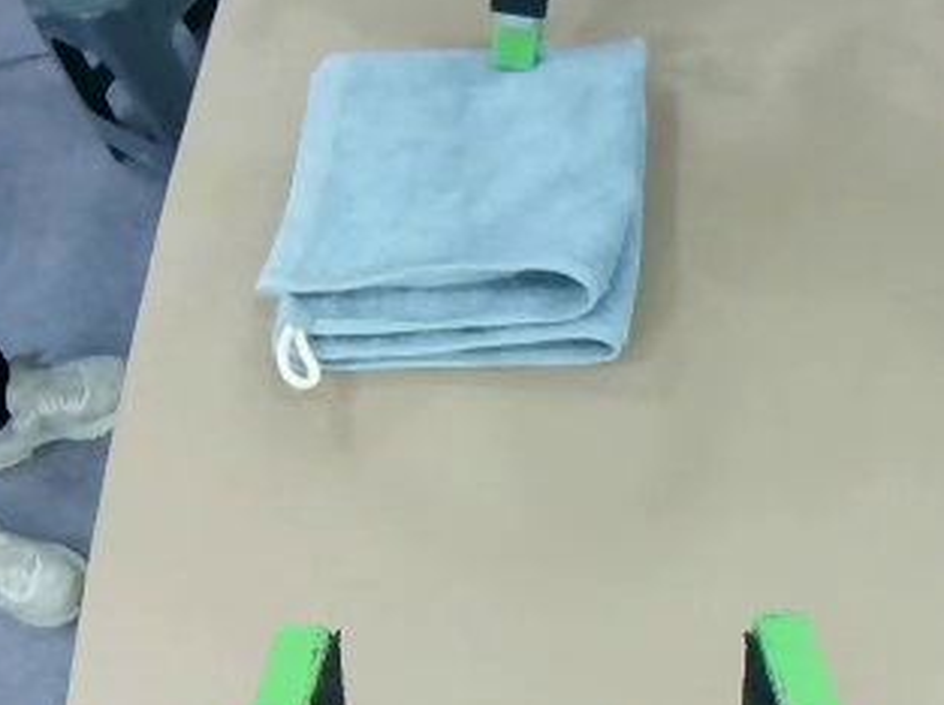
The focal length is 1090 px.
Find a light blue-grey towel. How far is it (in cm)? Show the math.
Location: (465, 203)
Endpoints: (285, 220), (641, 207)
Size in the image = √((641 − 285)² + (220 − 207)²) = 356 px
Real size ≈ 17.7 cm
Distance from the camera = focal length × real size ÷ size in the image = 1090 × 17.7 ÷ 356 = 54.2 cm
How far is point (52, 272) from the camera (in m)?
1.69
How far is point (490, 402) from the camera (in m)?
0.50
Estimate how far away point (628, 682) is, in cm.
43.9
